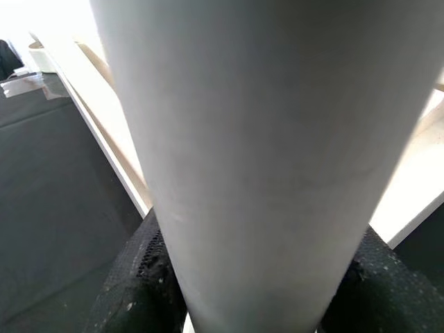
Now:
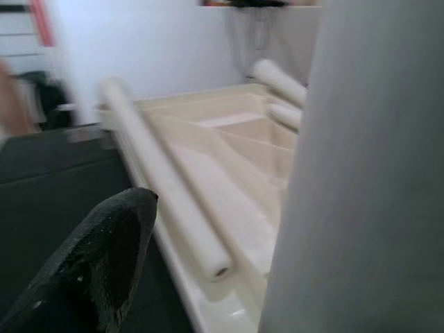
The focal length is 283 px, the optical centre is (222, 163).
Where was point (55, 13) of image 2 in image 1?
out of view
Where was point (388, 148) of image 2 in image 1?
out of view
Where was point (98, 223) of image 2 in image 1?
on the gripper
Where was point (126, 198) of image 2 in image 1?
on the gripper
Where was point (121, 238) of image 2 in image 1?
on the gripper
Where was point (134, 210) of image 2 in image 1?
on the gripper
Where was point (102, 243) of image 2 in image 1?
on the gripper
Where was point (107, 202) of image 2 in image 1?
on the gripper
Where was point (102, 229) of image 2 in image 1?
on the gripper
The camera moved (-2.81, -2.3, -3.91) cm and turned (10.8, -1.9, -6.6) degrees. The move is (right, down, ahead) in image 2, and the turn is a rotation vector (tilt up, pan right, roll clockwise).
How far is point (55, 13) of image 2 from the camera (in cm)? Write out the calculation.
In image 1: out of view, so can't triangulate
Depth by eye ≈ 85.4 cm
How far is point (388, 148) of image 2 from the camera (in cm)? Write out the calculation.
In image 1: out of view, so can't triangulate
Depth by eye ≈ 7.2 cm
